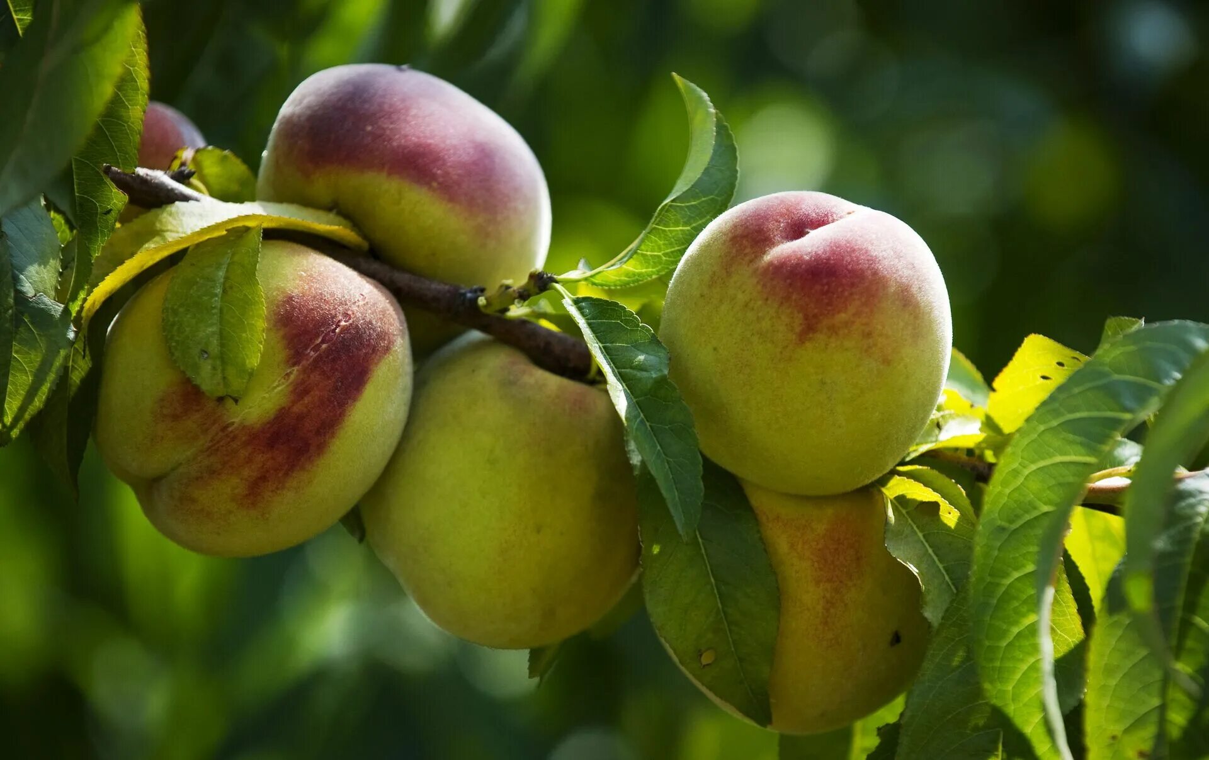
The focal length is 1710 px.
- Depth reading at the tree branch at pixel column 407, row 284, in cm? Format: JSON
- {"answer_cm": 41.6}
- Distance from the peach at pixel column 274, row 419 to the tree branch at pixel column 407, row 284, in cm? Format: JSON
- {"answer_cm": 5.6}
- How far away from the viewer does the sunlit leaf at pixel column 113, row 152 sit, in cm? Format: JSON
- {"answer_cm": 35.6}
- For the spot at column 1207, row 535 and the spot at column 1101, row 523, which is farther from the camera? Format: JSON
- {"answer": "spot at column 1101, row 523"}
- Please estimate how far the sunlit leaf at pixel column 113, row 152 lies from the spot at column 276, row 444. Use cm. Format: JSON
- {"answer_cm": 7.2}
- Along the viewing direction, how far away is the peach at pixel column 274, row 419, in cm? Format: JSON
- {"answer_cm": 37.7}
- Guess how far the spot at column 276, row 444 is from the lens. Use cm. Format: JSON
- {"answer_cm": 37.8}
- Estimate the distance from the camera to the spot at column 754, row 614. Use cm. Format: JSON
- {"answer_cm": 38.5}
